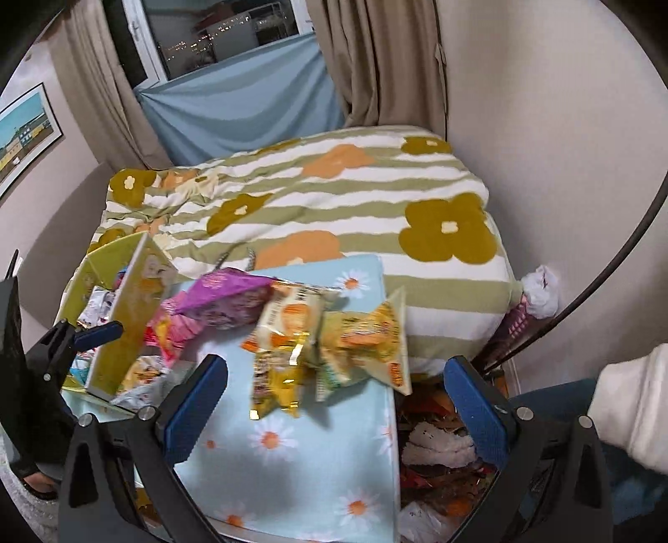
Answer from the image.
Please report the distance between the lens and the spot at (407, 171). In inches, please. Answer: Approximately 32.0 in.
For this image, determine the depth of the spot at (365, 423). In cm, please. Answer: Approximately 25.4 cm.
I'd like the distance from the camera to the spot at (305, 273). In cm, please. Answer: Approximately 40.3 cm.
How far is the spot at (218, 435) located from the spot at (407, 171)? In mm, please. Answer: Approximately 903 mm.
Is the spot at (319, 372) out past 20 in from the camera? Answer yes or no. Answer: No.
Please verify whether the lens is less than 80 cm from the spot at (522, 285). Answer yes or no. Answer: Yes.
